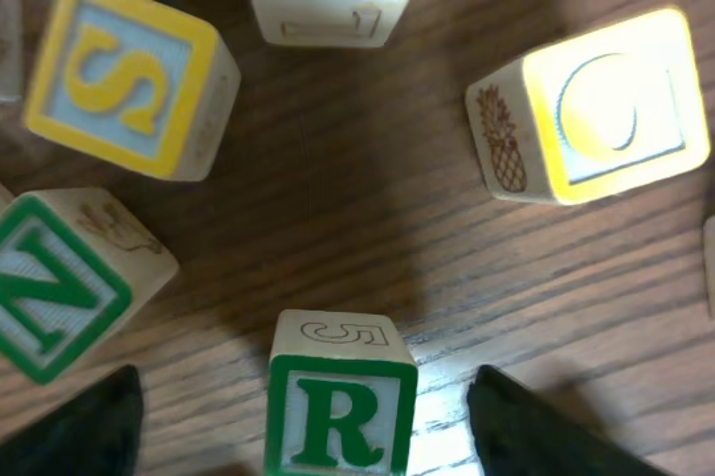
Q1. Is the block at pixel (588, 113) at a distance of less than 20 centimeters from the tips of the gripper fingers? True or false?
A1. True

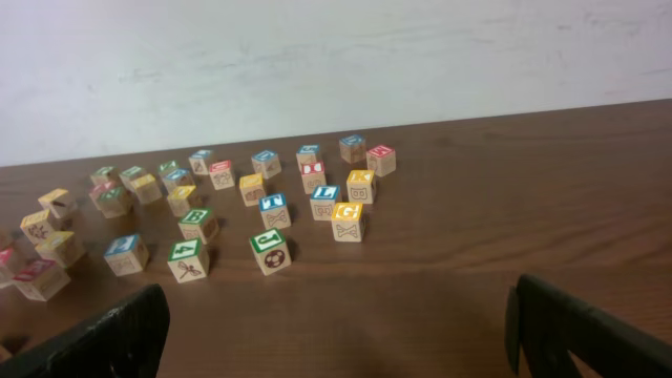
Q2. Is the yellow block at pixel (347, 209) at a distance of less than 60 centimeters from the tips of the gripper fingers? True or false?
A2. True

